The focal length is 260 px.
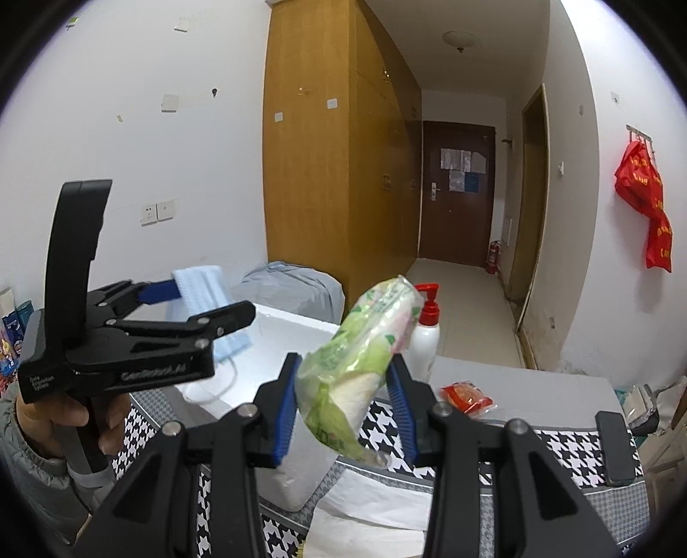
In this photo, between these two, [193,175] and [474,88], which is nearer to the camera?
[193,175]

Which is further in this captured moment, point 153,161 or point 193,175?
point 193,175

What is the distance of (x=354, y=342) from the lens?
10.4cm

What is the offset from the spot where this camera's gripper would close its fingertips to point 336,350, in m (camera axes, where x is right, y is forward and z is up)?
(-0.004, -0.026, 0.013)

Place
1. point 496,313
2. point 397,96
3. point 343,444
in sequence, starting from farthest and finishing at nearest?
point 496,313
point 397,96
point 343,444

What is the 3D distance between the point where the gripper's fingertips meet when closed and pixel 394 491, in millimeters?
190

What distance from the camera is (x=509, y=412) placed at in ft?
1.096

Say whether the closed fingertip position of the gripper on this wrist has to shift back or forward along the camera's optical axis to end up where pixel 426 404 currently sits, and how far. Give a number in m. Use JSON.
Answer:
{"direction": "back", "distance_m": 0.048}

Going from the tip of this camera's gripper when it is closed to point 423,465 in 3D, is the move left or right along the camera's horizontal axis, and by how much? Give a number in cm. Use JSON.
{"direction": "right", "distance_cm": 2.3}

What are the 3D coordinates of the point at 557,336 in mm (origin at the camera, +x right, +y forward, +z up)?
(1176, 1076, -241)

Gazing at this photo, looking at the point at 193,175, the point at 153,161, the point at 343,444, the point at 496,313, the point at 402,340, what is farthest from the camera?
the point at 496,313

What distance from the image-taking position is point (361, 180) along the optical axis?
4.757 ft

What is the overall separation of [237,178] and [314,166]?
0.442 metres

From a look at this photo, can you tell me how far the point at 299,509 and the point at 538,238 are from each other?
2804 millimetres

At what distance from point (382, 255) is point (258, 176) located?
1122mm

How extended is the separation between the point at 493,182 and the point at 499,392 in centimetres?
351.6

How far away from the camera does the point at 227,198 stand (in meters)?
1.280

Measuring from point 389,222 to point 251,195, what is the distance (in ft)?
3.843

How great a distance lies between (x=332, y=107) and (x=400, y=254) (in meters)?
1.771

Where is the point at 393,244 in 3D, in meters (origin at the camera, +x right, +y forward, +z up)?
(0.457, 2.371, 0.438)

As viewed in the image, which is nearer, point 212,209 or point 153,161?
point 153,161

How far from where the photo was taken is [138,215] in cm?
82.6

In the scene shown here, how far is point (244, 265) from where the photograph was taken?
59.49 inches

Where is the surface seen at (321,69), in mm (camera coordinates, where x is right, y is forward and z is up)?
(-126, 1075, 1249)

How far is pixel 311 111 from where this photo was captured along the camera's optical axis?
1.208m

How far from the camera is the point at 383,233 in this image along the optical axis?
6.625ft

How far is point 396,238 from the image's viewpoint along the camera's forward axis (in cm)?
244.5
